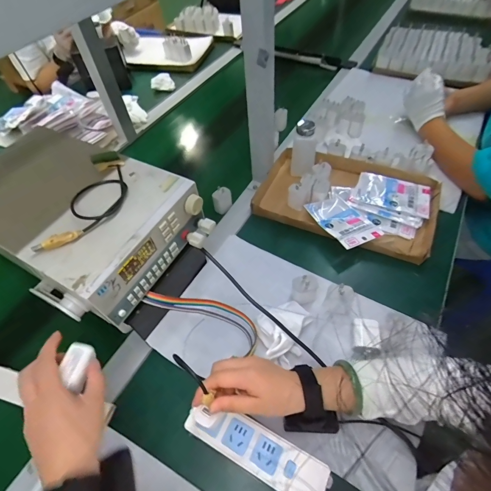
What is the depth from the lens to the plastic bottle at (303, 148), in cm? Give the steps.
Edge pixels: (305, 119), (300, 177)
Physical size across the line of sight ≈ 13.3 cm
Size in the image = √((305 - 300)² + (177 - 119)²) = 58 px
Focal length ≈ 300 px
Distance = focal length × physical size / size in the image = 300 × 13.3 / 58 = 68.8 cm
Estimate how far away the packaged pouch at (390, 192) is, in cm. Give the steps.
Edge pixels: (353, 188), (430, 207)
Physical size across the line of sight ≈ 17.2 cm
Size in the image = √((430 - 353)² + (207 - 188)²) = 79 px
Distance = focal length × physical size / size in the image = 300 × 17.2 / 79 = 65.3 cm
